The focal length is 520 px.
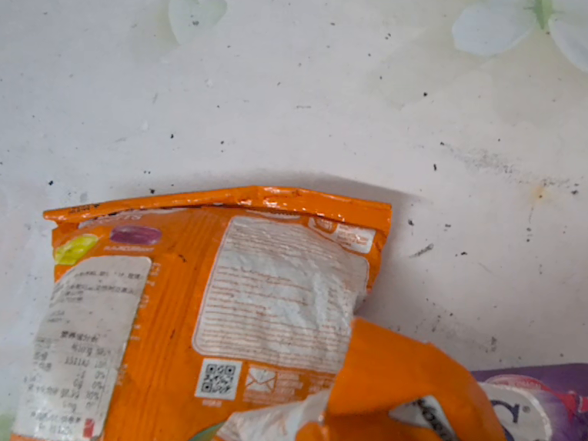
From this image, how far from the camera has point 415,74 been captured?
0.861 ft

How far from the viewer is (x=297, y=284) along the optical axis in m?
0.191

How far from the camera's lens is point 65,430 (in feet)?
0.540

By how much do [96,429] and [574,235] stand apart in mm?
189

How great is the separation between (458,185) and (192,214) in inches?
4.47

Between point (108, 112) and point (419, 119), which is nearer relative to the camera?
point (419, 119)

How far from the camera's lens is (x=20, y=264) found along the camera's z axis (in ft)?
0.905

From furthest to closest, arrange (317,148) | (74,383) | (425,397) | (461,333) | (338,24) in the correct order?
(338,24) → (317,148) → (461,333) → (74,383) → (425,397)

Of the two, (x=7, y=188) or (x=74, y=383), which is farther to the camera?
(x=7, y=188)

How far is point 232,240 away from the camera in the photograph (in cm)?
20.3

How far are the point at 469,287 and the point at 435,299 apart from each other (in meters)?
0.015

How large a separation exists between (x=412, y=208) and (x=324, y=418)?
0.157 meters

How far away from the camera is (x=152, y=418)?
0.164 m

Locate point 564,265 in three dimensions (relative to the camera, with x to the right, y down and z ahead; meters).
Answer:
(0.116, 0.018, 0.201)

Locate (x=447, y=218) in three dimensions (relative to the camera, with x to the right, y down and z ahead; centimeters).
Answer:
(7.0, 0.0, 22.5)

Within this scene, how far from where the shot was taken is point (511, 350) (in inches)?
7.62

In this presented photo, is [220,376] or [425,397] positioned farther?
[220,376]

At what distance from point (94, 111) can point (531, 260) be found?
229 mm

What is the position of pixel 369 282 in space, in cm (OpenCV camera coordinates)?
(3.2, 2.4, 21.1)

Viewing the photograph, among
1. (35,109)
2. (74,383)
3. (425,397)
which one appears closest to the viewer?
(425,397)

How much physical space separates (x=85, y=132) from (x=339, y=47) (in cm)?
13.3

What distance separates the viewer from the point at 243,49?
29.7cm

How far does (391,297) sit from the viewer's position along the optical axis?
0.218 metres
